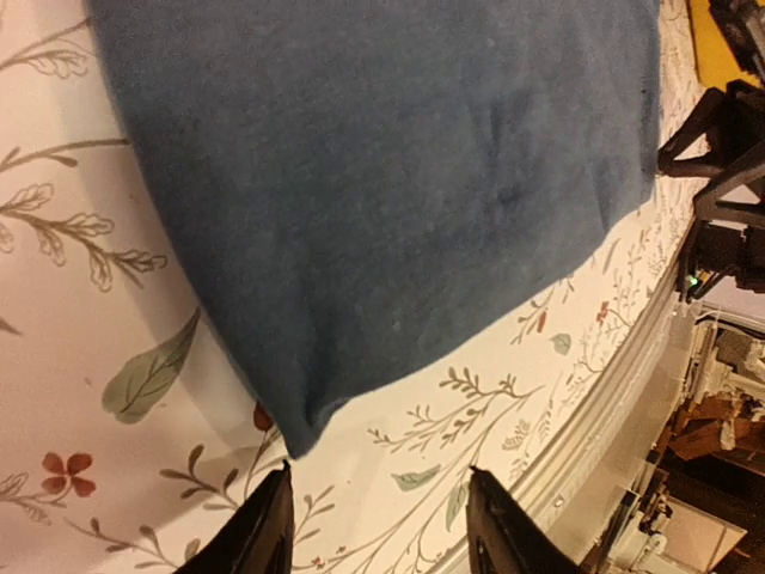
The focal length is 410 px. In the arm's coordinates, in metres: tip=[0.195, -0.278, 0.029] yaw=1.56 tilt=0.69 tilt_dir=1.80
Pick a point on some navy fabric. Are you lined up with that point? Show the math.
Navy fabric: pixel (375, 173)
Where the gripper would land if it went straight down: (324, 437)
Error right in the image ≈ 0.010 m
Error up in the image ≈ 0.074 m
Image right, in the arm's axes = (cos(yaw), sin(yaw)) = (cos(1.56), sin(1.56)) = (0.011, 1.000)
Image up, in the arm's axes = (-sin(yaw), cos(yaw)) = (-1.000, 0.011)
Move = error right * image right + error up * image up = 0.010 * (0.011, 1.000) + 0.074 * (-1.000, 0.011) = (-0.074, 0.011) m
Goal = tip + move = (0.195, -0.278) + (-0.074, 0.011) = (0.121, -0.267) m
Distance to move = sqrt((-0.074)^2 + 0.011^2) = 0.075 m
Lined up (within 0.02 m)? 0.075 >= 0.02, so no
